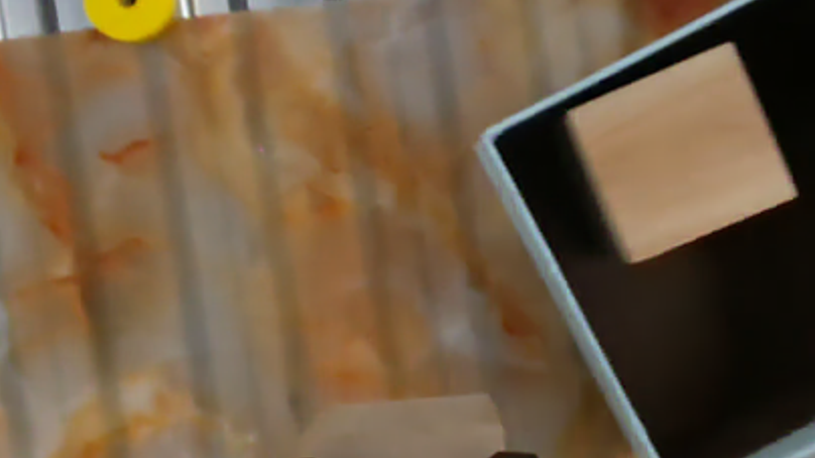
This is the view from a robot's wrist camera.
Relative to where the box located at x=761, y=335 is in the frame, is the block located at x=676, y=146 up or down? Up.
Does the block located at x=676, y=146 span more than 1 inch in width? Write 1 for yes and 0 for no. 1
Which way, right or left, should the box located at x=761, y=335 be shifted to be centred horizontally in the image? Left.
